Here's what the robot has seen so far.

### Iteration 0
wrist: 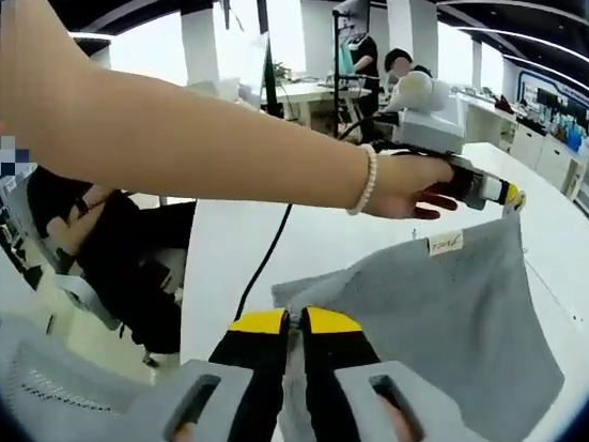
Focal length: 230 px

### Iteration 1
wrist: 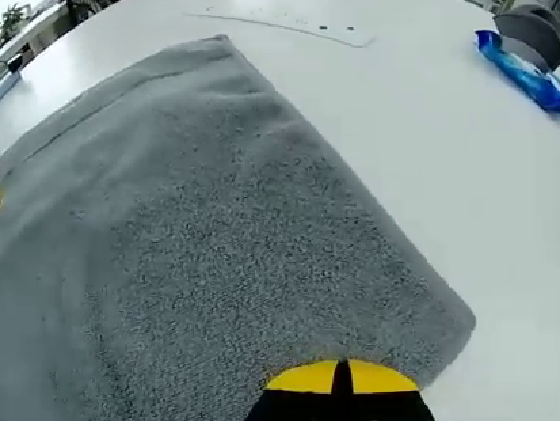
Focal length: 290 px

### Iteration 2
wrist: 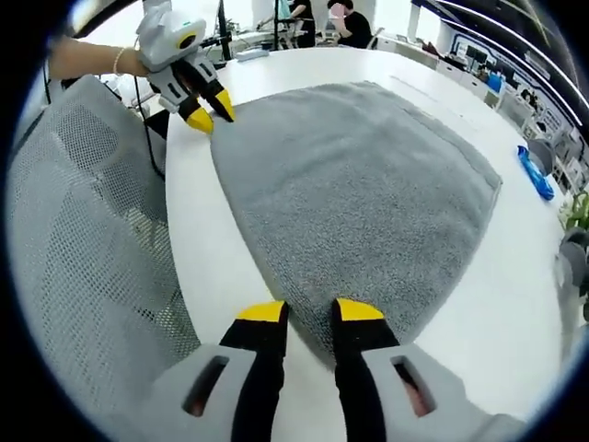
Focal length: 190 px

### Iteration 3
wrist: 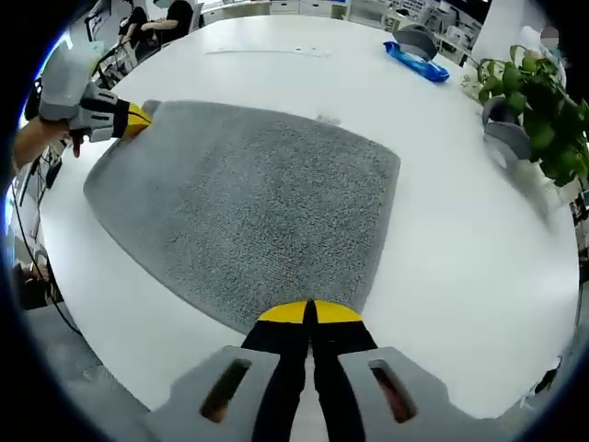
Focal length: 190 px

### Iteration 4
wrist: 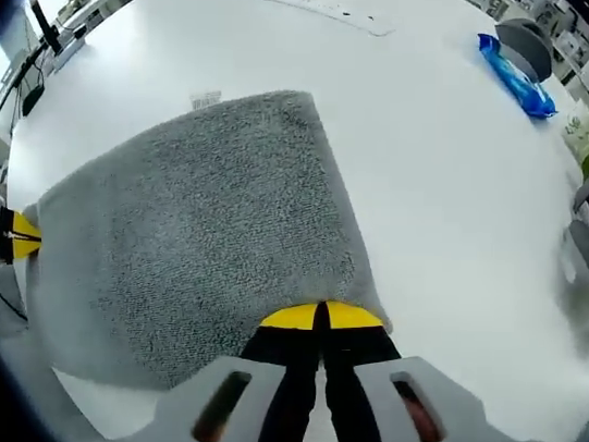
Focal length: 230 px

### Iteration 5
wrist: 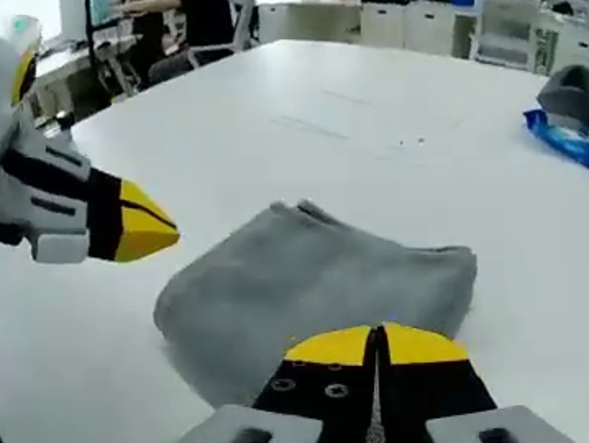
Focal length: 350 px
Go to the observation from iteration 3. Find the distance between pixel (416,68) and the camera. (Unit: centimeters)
28.8

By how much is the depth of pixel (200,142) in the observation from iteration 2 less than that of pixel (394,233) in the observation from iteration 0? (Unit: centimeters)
13.3

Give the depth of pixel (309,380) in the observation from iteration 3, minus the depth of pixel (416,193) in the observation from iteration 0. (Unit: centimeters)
-9.1

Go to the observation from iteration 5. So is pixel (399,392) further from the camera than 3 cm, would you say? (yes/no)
Yes.

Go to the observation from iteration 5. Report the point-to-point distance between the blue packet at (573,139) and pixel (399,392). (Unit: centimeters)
51.0

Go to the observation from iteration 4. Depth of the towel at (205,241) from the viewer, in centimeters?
11.6

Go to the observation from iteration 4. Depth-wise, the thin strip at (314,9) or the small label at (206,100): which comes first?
small label

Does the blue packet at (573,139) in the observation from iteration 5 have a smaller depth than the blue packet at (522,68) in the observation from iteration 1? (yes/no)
No.

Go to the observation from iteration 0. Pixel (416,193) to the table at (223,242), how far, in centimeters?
29.9

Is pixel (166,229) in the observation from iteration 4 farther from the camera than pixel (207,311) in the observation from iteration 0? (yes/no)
No.

